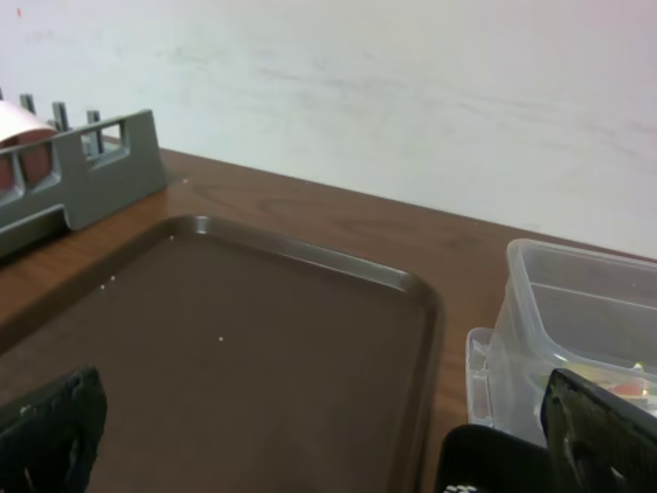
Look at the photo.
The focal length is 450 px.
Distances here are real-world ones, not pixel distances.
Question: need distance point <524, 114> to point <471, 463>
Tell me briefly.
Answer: Looks like 42.1cm.

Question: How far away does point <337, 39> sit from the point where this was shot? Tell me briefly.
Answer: Estimated at 55.1cm.

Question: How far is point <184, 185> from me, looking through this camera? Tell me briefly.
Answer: Somewhere near 58.2cm.

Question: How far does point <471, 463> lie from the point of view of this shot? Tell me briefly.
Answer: 25.6cm or so.

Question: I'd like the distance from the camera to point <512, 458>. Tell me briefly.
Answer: Maybe 24.5cm.

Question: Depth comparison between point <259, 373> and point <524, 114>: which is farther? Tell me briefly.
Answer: Point <524, 114> is deeper.

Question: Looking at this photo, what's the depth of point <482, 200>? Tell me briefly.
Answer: Point <482, 200> sits about 59.1cm away.

